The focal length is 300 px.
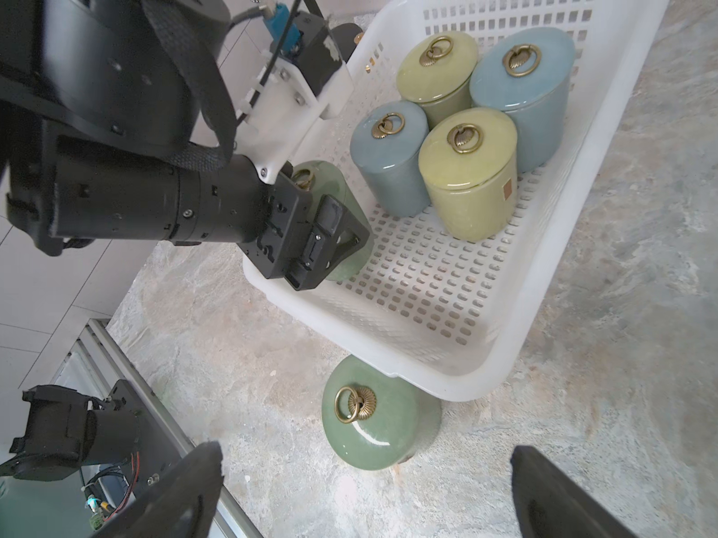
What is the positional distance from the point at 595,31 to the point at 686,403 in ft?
0.969

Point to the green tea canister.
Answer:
(321, 186)

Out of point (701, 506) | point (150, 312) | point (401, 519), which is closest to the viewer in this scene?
point (701, 506)

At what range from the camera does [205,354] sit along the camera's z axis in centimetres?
44.9

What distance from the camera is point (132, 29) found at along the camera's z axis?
0.410ft

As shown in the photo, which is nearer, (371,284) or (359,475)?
(359,475)

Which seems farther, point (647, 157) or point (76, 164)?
point (647, 157)

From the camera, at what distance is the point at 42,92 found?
0.127 metres

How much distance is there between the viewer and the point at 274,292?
0.906 feet

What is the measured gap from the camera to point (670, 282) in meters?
0.238

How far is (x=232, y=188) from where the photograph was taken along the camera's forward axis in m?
0.205

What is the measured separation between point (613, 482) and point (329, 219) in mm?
274

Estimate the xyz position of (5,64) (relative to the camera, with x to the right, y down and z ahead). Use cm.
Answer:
(-13.1, -7.1, 11.9)

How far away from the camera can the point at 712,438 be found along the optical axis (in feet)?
0.646

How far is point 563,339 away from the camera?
0.841 feet

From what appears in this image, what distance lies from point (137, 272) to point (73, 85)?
67.1cm

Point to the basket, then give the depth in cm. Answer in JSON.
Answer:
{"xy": [459, 387], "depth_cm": 18.1}

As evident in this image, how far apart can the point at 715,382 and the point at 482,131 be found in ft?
0.783

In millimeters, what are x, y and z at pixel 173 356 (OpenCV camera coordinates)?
(-294, 131, 481)
